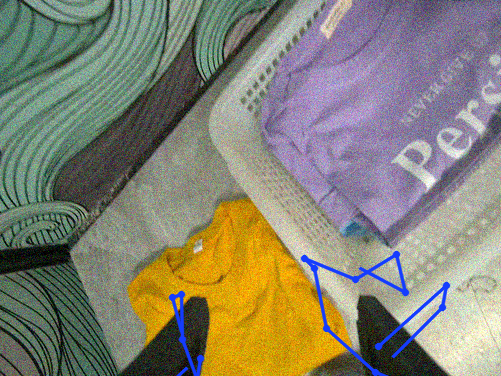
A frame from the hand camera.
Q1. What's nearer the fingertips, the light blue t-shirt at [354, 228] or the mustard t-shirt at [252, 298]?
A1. light blue t-shirt

